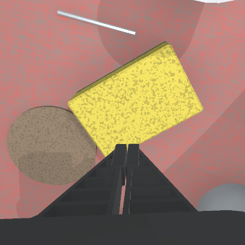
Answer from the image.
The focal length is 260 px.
Compute the distance along the gripper's forward axis from the finger tips to the coaster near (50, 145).
Answer:
around 14 cm
How far from the camera would you say the driver bit is?
Answer:
around 25 cm
Does the coaster appear on the left or right relative to the tool tip?
Answer:
left
Which way, up or down in its own camera frame, should the end effector shift to point directly at the driver bit?
Answer:
up
